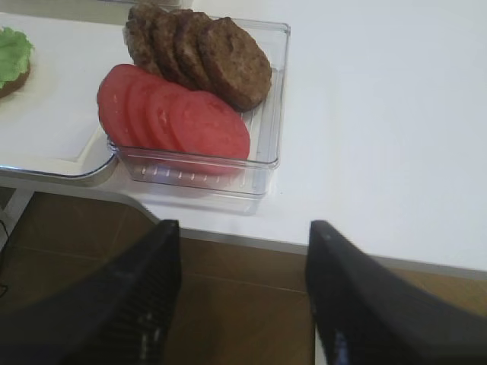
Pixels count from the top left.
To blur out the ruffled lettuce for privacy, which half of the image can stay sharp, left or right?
right
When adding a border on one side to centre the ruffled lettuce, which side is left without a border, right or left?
right
